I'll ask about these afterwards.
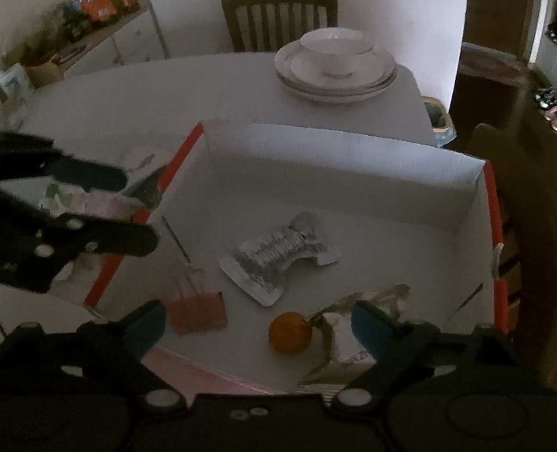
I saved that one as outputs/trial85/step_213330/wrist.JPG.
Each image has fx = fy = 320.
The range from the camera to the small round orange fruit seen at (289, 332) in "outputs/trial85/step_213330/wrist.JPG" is 27.0 centimeters.
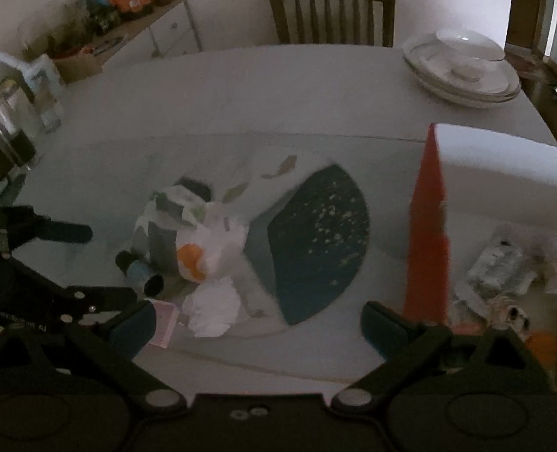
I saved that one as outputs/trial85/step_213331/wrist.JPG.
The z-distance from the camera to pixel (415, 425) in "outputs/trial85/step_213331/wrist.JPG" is 4.5 centimeters.
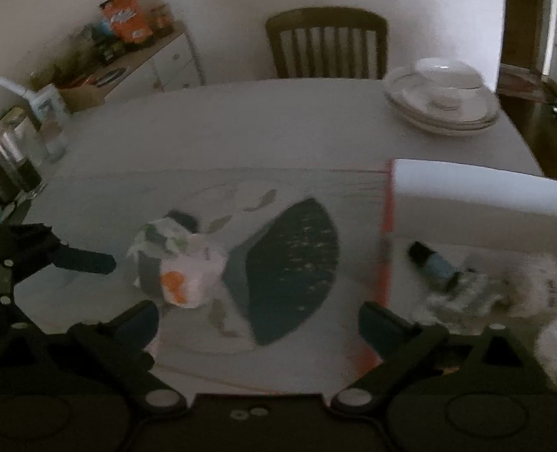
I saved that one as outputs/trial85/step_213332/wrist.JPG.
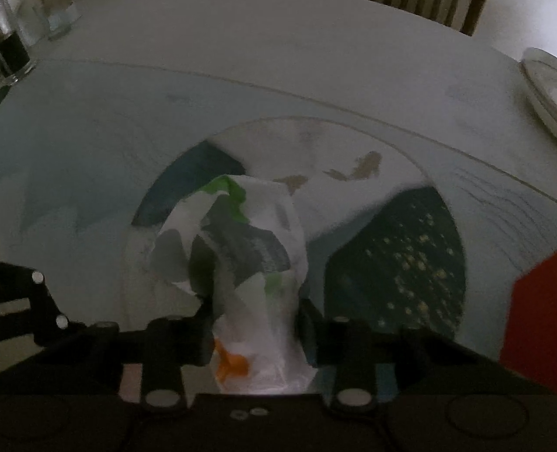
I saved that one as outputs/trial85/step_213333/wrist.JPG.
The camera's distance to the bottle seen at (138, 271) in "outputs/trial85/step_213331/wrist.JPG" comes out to 28.1 centimeters.
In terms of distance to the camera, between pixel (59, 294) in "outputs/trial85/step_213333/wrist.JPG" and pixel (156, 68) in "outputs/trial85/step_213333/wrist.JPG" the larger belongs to pixel (156, 68) in "outputs/trial85/step_213333/wrist.JPG".
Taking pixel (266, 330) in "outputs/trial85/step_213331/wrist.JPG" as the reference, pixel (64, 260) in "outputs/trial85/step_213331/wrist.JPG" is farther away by 4.8 centimeters.
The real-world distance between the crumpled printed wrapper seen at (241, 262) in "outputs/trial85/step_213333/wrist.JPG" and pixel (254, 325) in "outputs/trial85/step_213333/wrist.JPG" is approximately 2.3 centimeters.
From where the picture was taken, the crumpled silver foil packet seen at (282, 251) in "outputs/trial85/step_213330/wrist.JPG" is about 32.3 centimeters away.
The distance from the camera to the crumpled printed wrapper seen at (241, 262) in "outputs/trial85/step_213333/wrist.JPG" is 11.1 centimeters.
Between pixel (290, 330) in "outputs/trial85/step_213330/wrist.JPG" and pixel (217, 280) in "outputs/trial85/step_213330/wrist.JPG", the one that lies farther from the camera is pixel (217, 280) in "outputs/trial85/step_213330/wrist.JPG".
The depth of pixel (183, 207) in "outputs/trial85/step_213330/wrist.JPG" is 31.0 centimeters.
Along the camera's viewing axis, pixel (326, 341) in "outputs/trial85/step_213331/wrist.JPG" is 26.9 centimeters out.
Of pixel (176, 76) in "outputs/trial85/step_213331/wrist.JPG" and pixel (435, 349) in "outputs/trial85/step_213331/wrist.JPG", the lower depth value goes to pixel (435, 349) in "outputs/trial85/step_213331/wrist.JPG".
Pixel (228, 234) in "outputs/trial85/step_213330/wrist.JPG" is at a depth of 35.3 centimeters.
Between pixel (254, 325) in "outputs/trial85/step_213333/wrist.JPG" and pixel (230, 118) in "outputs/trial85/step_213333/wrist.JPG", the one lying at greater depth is pixel (230, 118) in "outputs/trial85/step_213333/wrist.JPG".
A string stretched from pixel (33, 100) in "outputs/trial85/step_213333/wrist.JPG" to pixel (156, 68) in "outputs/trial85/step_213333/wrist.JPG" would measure 16.8 centimeters.
